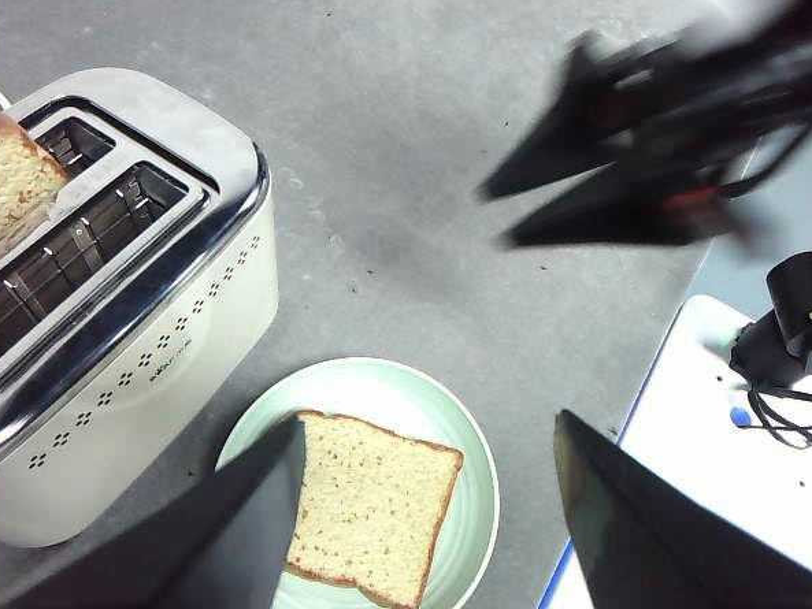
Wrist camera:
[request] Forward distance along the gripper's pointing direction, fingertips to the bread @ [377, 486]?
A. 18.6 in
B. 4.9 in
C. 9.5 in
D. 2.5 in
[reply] C.
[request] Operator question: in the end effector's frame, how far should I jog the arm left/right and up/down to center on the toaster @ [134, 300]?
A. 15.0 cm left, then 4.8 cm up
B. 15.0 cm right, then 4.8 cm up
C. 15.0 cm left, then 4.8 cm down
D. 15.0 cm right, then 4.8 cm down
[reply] C.
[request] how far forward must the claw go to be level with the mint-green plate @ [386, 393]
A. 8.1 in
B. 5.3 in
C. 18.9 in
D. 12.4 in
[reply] D.
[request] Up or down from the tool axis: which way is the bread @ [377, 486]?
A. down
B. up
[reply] A.
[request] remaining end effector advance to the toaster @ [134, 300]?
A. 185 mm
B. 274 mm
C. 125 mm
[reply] A.
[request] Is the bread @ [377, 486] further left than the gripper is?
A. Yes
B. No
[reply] A.
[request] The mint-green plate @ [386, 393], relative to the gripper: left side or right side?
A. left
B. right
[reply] A.
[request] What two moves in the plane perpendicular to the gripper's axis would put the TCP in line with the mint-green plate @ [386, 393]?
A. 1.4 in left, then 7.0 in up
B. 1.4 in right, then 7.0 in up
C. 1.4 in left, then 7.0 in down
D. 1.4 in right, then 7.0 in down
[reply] C.
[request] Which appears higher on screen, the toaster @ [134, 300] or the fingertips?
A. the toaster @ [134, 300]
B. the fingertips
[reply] A.
